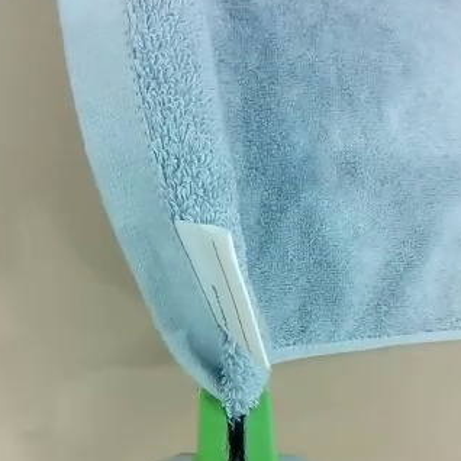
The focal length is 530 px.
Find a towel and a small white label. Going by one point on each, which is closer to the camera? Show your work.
Towel: pixel (338, 126), depth: about 22.4 cm
Small white label: pixel (206, 242), depth: about 12.8 cm
Depths: 12.8 < 22.4
Closer to the camera: small white label
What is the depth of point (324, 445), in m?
0.286
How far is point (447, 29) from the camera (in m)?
0.212
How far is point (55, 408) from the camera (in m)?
0.257
